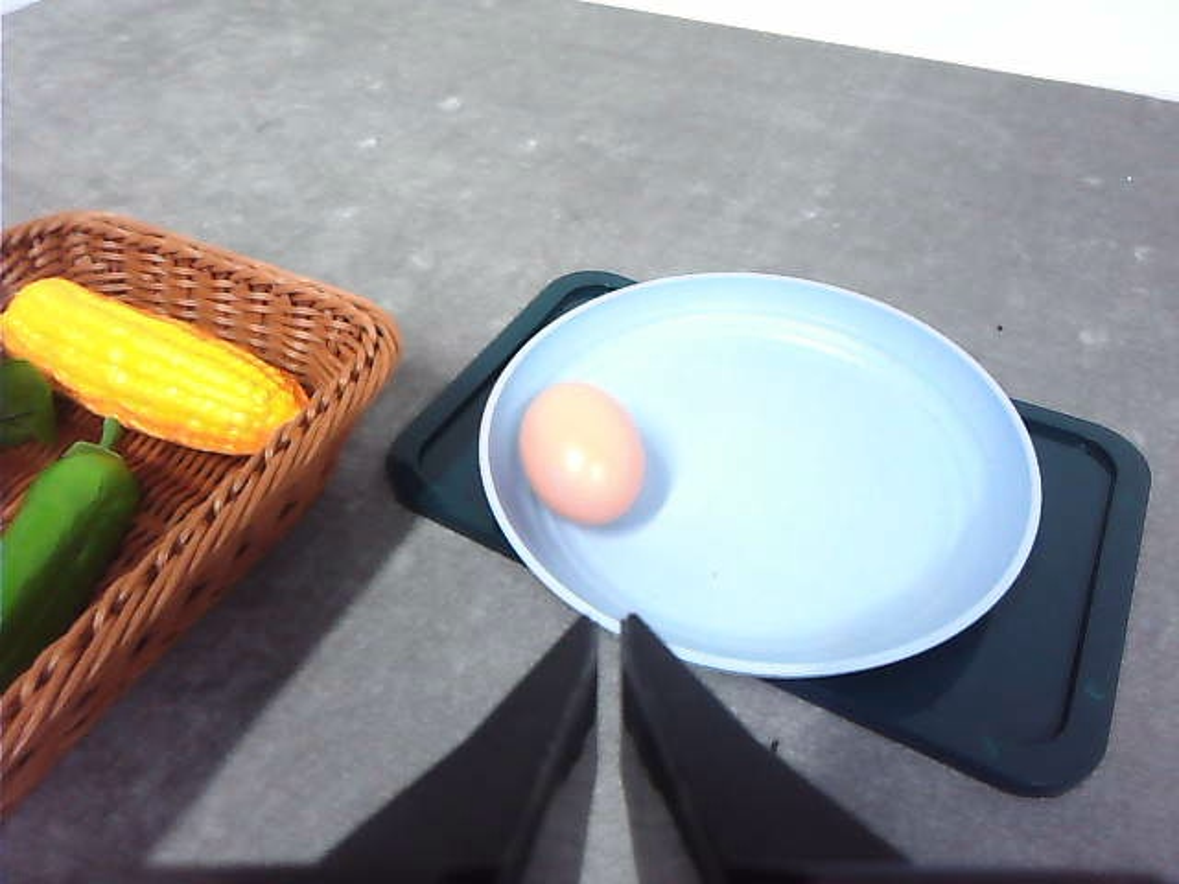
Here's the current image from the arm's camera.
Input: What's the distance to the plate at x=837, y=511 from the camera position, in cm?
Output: about 30.7 cm
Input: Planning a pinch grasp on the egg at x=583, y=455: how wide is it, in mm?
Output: about 51 mm
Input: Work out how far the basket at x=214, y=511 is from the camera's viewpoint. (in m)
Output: about 0.246 m
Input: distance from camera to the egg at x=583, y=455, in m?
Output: about 0.281 m
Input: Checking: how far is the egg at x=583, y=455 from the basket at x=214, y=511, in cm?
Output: about 11.4 cm
